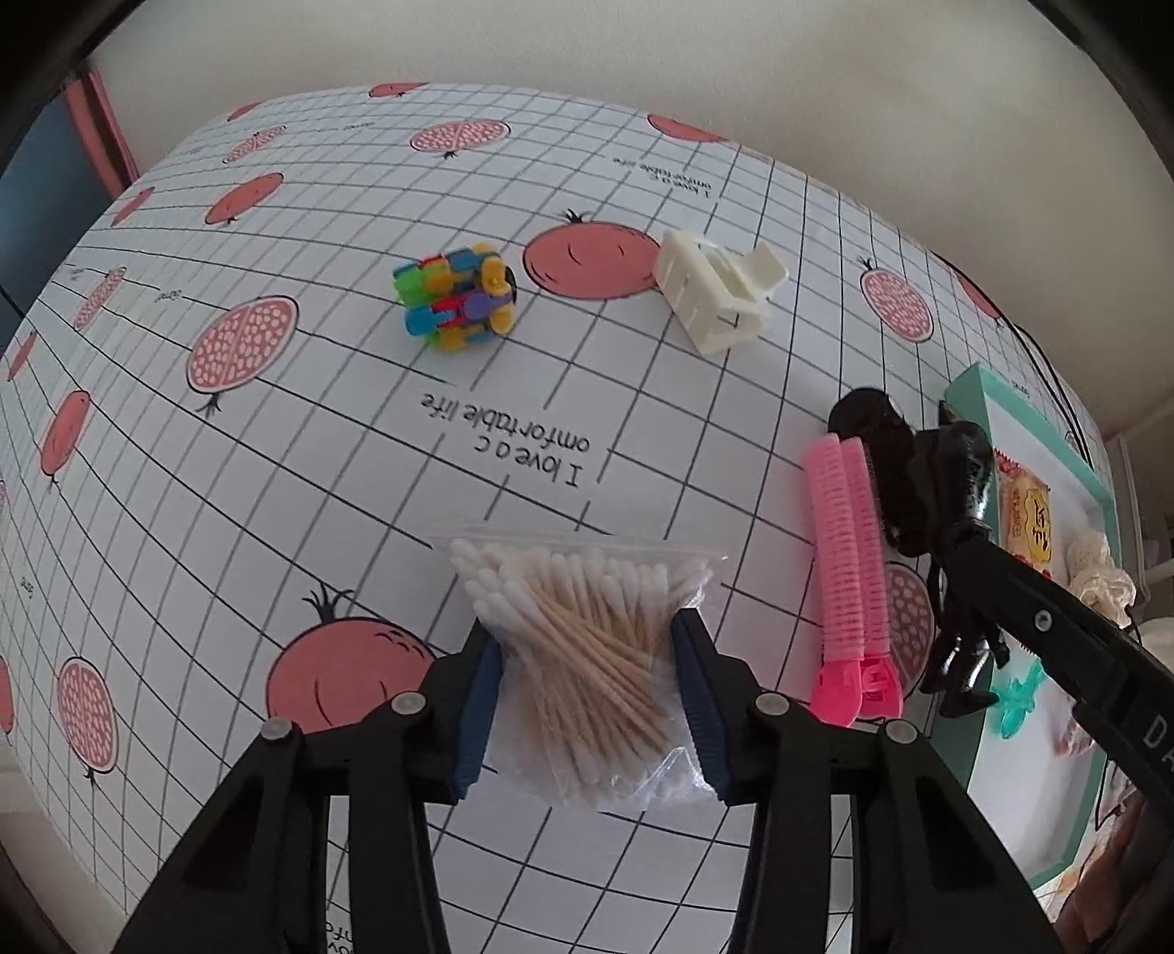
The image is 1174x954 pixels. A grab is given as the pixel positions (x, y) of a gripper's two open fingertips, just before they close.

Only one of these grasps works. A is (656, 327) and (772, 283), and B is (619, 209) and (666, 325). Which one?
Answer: A

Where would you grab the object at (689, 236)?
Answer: [[632, 259], [782, 333]]

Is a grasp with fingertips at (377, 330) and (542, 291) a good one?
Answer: Yes

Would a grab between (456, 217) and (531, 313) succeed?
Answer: No

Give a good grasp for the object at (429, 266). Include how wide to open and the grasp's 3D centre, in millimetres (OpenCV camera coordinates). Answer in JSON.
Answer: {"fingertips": [[379, 291], [552, 354]], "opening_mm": 86, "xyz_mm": [-51, -75, 164]}

